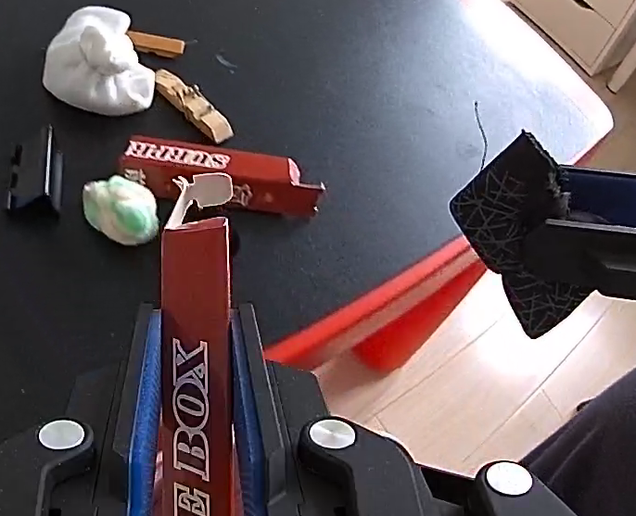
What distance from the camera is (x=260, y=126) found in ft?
0.980

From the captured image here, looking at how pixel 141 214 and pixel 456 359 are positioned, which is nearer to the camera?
pixel 141 214

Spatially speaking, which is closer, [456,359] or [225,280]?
[225,280]

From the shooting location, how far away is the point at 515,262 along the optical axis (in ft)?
0.539

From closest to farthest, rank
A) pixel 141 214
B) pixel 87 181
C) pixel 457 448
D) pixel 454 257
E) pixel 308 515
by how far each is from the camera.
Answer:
pixel 308 515 < pixel 141 214 < pixel 87 181 < pixel 454 257 < pixel 457 448

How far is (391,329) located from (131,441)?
652 millimetres

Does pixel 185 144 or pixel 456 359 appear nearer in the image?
pixel 185 144

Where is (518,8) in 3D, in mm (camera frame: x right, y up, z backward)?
(643, 720, -1550)

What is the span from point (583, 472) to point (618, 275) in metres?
0.221

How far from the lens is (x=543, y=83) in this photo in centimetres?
42.0

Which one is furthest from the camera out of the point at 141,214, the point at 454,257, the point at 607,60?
the point at 607,60

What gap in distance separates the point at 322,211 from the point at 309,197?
0.015 metres

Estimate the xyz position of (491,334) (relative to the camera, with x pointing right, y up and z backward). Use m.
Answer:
(0.280, -0.126, -0.883)

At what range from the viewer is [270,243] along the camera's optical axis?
0.261 meters

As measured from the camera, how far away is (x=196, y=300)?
0.386ft

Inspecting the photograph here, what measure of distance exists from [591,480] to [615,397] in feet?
0.171

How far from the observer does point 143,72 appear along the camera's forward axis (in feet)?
0.883

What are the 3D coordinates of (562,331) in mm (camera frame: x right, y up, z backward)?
(432, -135, -937)

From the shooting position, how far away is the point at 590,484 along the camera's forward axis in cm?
29.5

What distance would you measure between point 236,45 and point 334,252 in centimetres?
15.0

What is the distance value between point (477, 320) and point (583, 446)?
1.924ft

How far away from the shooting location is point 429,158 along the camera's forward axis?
326 mm

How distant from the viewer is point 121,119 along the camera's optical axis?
0.271 metres
